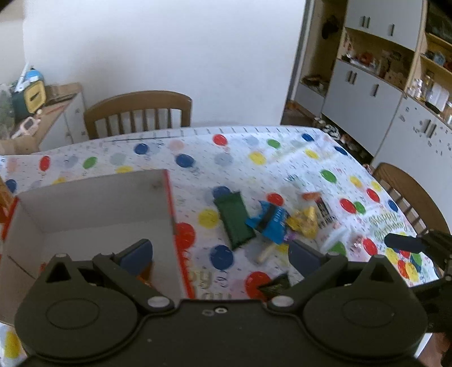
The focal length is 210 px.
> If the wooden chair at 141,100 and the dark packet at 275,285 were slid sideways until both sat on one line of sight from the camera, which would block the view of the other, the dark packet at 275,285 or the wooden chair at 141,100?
The dark packet
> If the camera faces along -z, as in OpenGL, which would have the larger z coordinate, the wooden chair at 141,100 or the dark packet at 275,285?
The dark packet
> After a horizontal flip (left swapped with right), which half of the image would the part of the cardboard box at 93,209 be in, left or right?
Right
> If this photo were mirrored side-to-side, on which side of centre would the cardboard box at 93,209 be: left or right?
Right
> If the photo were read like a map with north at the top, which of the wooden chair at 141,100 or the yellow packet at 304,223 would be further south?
The yellow packet
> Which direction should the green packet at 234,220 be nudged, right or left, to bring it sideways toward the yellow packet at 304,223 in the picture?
Right
